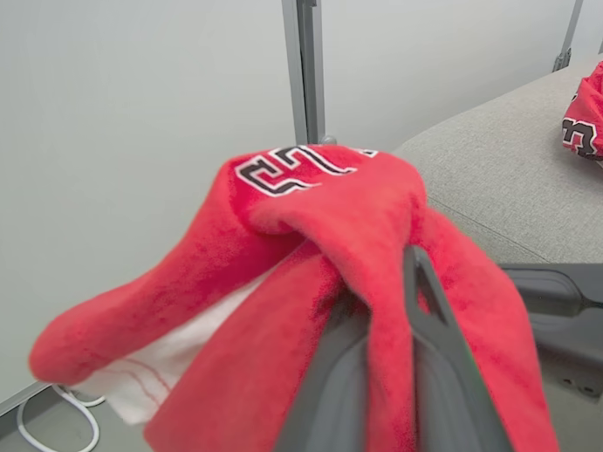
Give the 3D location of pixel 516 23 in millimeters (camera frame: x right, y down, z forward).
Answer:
(553, -537, 1024)

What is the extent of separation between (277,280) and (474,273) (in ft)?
0.15

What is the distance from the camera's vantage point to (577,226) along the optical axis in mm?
377

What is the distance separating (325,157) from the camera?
0.13m

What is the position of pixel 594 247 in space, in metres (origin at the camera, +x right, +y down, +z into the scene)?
(0.275, 0.020, 0.356)

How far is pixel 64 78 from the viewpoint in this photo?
51.4cm

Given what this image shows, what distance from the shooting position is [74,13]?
1.615 feet

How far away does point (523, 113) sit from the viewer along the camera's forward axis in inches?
22.48

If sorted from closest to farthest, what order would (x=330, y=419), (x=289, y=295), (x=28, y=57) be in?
(x=330, y=419) < (x=289, y=295) < (x=28, y=57)

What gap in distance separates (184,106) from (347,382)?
0.60 m

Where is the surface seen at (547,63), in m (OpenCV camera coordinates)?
(0.781, -0.532, 1.240)

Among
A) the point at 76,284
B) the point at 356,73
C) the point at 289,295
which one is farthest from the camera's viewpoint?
the point at 356,73

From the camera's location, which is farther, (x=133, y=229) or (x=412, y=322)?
(x=133, y=229)

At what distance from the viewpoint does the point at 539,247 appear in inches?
15.06

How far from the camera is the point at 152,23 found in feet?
1.78

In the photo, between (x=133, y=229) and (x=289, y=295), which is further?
(x=133, y=229)

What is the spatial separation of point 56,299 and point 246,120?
1.142ft

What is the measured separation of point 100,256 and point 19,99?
8.64 inches

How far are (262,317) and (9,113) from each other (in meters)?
0.52

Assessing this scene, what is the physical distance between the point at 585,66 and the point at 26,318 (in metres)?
1.01

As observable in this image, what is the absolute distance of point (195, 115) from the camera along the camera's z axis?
2.053 feet

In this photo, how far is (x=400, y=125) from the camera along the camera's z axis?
3.032 feet

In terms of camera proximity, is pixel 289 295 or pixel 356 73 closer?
pixel 289 295
